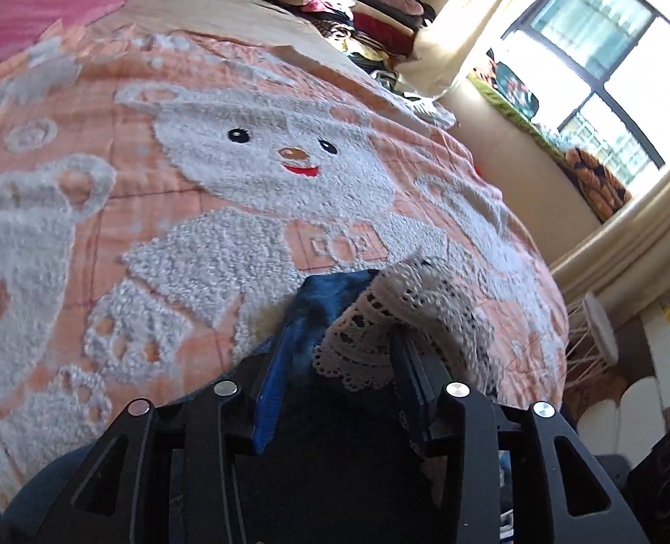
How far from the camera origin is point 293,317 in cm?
17.1

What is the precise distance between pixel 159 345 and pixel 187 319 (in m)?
0.024

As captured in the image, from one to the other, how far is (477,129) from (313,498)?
6.417 ft

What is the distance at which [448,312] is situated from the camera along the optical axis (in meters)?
0.110

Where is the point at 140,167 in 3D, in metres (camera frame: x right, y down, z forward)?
(-0.152, -0.080, 0.185)

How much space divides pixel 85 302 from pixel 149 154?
0.442ft

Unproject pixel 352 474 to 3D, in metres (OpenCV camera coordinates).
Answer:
(0.009, 0.107, 0.130)

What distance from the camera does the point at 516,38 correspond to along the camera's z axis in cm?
159.4

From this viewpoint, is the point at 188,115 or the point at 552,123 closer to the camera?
the point at 188,115

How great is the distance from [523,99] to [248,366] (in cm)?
229.9

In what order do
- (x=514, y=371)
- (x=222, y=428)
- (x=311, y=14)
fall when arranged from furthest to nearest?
(x=311, y=14)
(x=514, y=371)
(x=222, y=428)

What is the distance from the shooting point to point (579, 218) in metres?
1.214

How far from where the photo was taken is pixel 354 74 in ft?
2.233

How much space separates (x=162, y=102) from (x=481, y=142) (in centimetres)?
181.3

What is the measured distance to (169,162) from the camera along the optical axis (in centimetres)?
20.1

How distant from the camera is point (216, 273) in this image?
180 millimetres

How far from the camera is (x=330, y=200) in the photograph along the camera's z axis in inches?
10.95

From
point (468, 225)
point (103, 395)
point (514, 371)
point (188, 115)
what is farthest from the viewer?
point (468, 225)

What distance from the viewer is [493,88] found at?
4.655 ft

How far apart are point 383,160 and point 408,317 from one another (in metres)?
0.349

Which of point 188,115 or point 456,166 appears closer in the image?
point 188,115

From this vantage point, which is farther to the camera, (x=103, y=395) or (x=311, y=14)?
(x=311, y=14)

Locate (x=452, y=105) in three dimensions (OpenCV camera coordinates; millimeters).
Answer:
(755, -1072, 1597)
